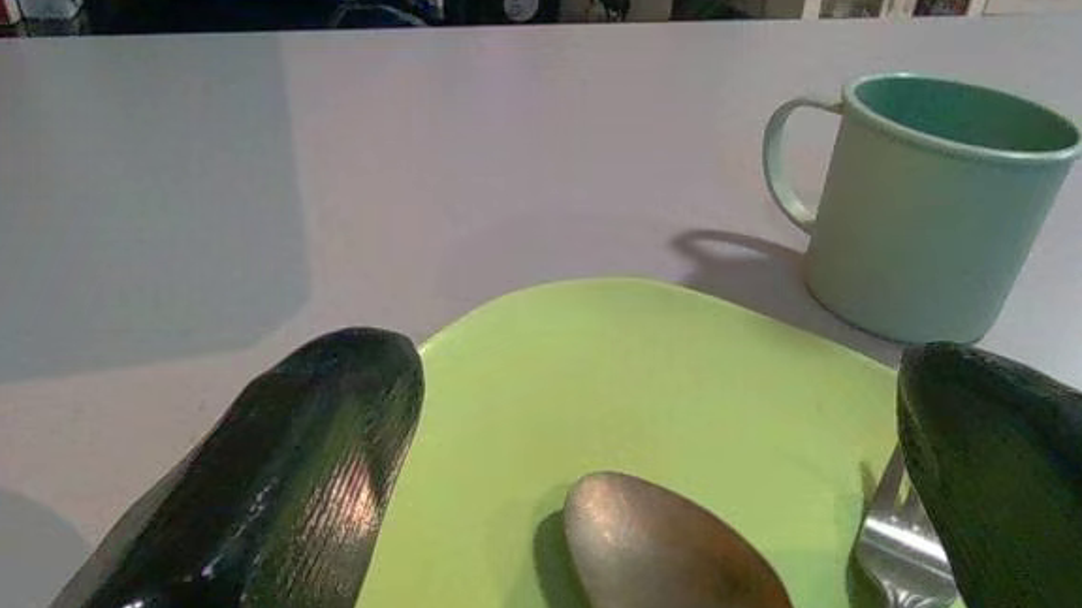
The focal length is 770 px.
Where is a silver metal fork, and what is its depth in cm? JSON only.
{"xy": [900, 554], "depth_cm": 19.2}
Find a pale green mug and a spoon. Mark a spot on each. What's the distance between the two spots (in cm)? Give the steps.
Pale green mug: at (945, 172), depth ≈ 25.2 cm
Spoon: at (695, 605), depth ≈ 17.2 cm
Offset across the image ≈ 14.4 cm
Depth offset = 25.2 - 17.2 = 8.0 cm
Distance = √(offset across the image² + depth offset²) = √(14.4² + 8.0²) = 16.5 cm
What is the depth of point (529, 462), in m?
0.21
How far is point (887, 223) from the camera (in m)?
0.27
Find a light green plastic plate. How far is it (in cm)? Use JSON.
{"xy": [657, 381], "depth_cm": 24.3}
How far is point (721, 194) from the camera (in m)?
0.39
